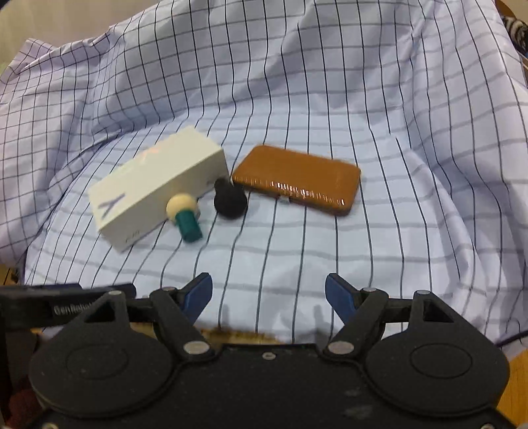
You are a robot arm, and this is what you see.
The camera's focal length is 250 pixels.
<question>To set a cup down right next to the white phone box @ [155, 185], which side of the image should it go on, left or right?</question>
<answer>left</answer>
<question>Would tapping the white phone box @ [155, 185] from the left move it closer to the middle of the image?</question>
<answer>yes</answer>
